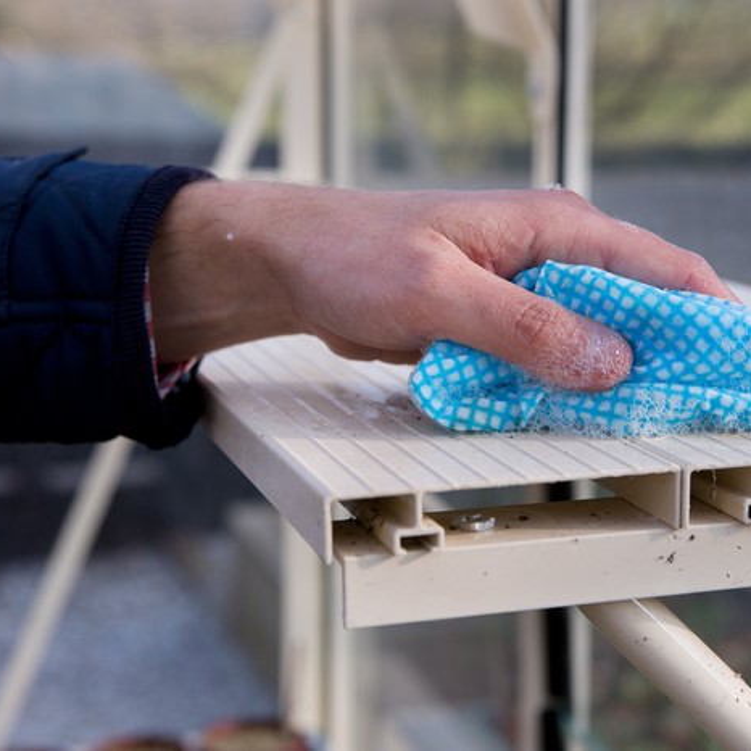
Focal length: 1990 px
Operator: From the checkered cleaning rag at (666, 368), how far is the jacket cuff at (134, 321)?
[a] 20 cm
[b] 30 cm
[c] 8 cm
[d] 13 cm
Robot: [a] 20 cm
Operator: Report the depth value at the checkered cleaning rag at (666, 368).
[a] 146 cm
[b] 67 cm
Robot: [b] 67 cm
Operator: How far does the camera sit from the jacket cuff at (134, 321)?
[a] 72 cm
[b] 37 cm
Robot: [a] 72 cm
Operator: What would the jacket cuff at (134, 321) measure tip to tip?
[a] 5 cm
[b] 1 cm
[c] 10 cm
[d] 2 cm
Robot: [c] 10 cm
